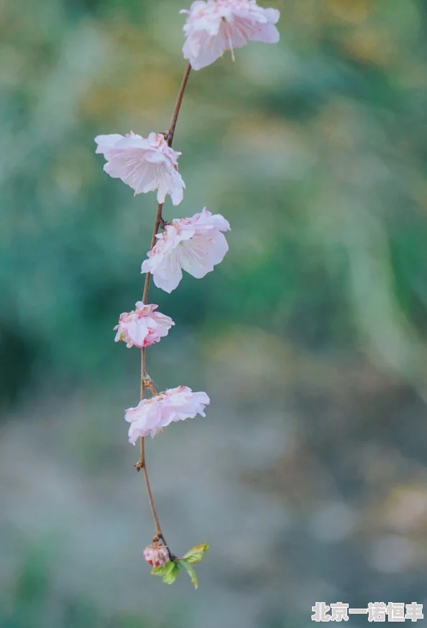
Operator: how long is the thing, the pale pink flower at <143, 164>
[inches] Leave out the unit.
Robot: 1.2
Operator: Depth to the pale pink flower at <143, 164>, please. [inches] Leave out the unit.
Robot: 10.3
